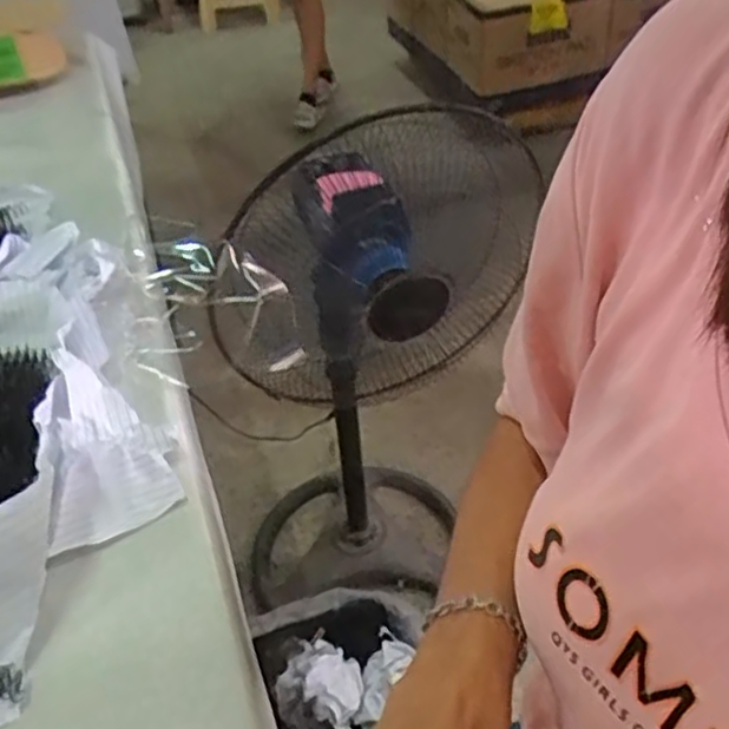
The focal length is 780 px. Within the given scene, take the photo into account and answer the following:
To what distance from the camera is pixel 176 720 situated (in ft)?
1.23

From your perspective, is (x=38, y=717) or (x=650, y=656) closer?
(x=650, y=656)

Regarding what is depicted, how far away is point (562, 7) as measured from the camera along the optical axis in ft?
6.39

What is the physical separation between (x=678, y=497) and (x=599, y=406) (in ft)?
0.19

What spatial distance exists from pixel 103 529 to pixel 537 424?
10.38 inches

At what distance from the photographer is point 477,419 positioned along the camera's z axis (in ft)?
5.20

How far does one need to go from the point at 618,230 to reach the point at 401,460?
1.27m

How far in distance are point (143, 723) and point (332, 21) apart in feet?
7.32

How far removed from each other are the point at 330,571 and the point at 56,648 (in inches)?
36.03

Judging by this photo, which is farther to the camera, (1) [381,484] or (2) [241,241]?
(1) [381,484]

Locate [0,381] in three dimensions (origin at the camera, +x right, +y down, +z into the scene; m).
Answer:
(-0.236, 0.011, 0.503)

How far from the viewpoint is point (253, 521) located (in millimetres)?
1531

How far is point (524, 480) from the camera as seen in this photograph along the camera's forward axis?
0.40 metres

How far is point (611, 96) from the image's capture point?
283 mm

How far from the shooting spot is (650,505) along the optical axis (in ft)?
0.84

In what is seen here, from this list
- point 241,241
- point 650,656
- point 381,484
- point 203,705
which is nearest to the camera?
point 650,656

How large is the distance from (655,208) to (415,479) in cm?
125.5

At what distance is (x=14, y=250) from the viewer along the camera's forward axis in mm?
623

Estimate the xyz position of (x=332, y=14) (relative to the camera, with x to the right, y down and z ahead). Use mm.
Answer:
(-95, -1026, 2276)

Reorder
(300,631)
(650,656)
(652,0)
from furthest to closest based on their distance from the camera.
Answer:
(652,0) → (300,631) → (650,656)

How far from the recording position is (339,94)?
240.6cm

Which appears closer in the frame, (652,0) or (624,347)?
(624,347)

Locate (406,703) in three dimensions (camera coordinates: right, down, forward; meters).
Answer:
(0.016, 0.131, 0.299)
